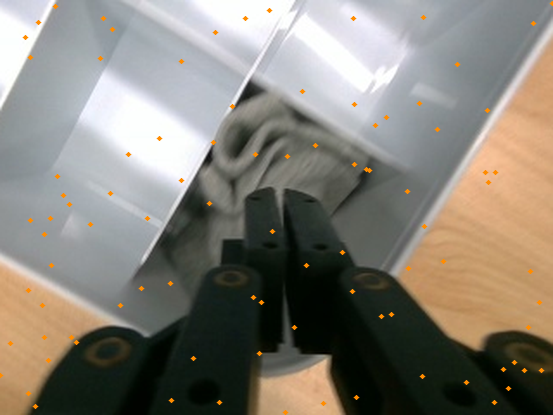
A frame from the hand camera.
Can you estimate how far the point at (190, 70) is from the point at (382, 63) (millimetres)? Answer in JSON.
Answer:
{"estimate_mm": 86}
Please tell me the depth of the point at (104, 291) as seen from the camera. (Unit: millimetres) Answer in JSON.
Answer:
{"estimate_mm": 104}
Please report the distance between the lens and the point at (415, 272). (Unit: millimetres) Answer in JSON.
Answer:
{"estimate_mm": 191}
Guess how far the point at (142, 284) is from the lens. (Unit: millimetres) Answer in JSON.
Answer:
{"estimate_mm": 120}
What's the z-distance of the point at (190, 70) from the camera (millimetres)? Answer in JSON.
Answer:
{"estimate_mm": 163}
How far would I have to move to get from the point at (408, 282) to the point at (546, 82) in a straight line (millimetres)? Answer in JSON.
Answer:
{"estimate_mm": 114}
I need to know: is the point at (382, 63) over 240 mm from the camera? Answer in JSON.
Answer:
{"estimate": false}
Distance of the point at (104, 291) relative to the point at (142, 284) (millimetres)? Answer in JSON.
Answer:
{"estimate_mm": 17}
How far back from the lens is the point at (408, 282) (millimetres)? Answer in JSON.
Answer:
{"estimate_mm": 191}
